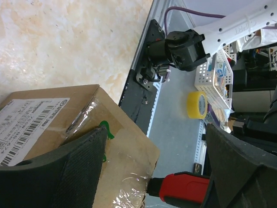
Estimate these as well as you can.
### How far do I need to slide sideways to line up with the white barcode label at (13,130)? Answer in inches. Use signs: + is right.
-5.3

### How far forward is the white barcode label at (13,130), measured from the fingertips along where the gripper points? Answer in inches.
0.5

